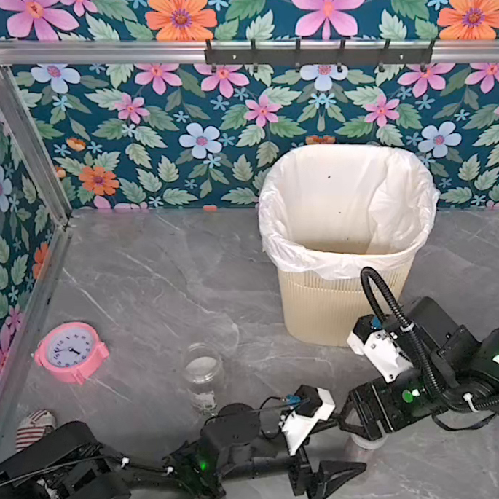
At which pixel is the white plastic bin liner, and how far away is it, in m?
(343, 211), 0.984 m
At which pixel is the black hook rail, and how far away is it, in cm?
(252, 54), 93.4 cm
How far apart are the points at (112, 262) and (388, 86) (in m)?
0.673
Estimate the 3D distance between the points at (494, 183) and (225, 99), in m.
0.625
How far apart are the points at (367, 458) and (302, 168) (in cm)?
49.9
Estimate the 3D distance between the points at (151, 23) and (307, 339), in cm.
62.6
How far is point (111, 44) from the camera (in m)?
0.945
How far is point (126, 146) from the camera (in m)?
1.126
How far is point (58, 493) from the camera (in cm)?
50.2
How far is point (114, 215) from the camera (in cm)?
124.8
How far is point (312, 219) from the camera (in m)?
0.997
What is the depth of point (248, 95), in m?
1.035
